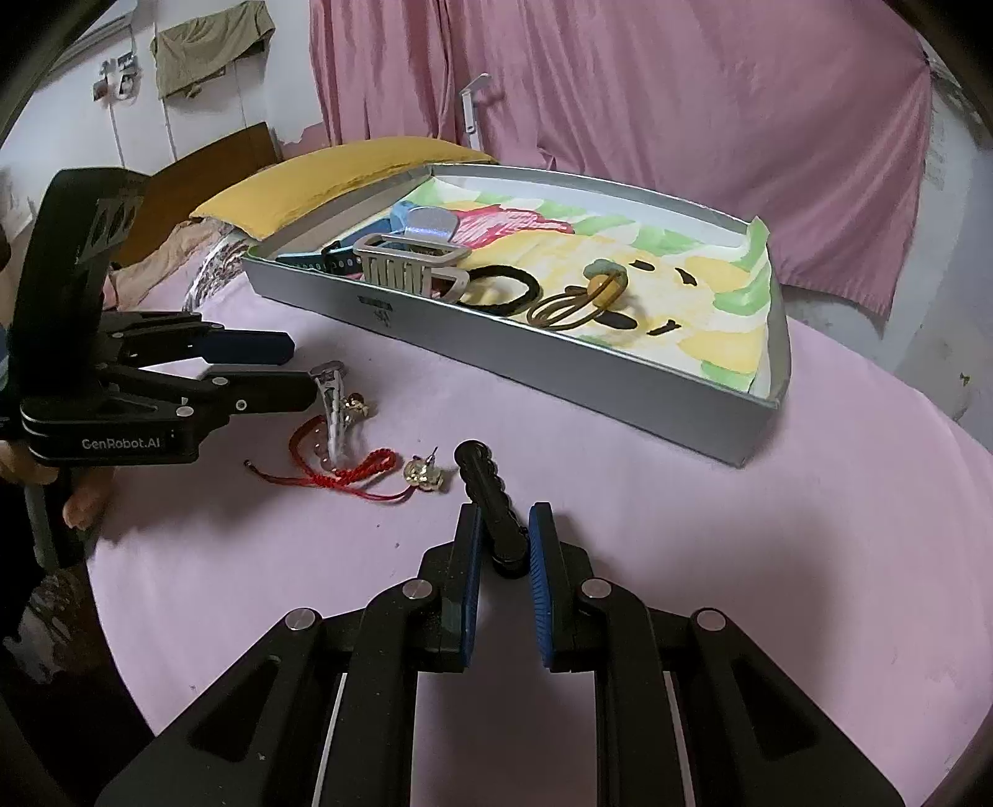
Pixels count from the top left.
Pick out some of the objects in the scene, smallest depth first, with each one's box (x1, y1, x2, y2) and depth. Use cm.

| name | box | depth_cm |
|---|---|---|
| gray box | [244, 164, 791, 467] | 12.5 |
| red braided bracelet | [244, 415, 416, 503] | 14.9 |
| brown hair tie | [526, 259, 627, 331] | 19.5 |
| black hair tie | [457, 264, 542, 317] | 21.0 |
| yellow pillow | [191, 137, 495, 240] | 48.9 |

